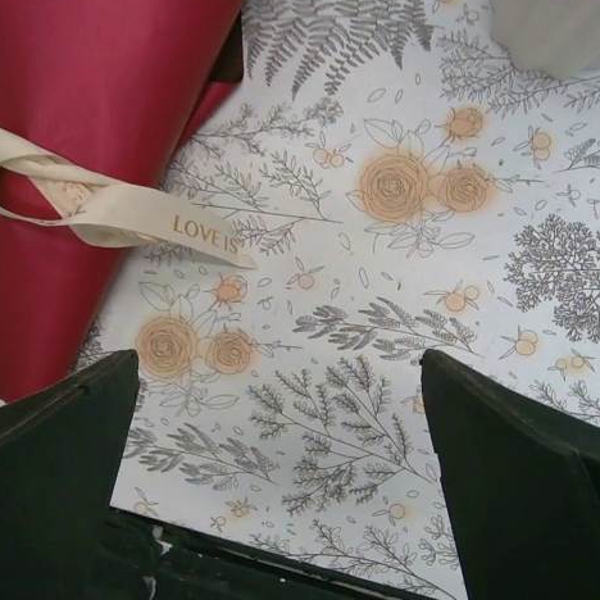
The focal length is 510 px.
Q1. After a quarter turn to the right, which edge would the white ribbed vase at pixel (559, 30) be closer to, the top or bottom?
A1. bottom

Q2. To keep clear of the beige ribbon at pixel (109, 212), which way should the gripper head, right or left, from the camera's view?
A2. right

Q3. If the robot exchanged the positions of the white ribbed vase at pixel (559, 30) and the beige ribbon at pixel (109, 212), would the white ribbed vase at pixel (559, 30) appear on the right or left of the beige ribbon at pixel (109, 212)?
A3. left

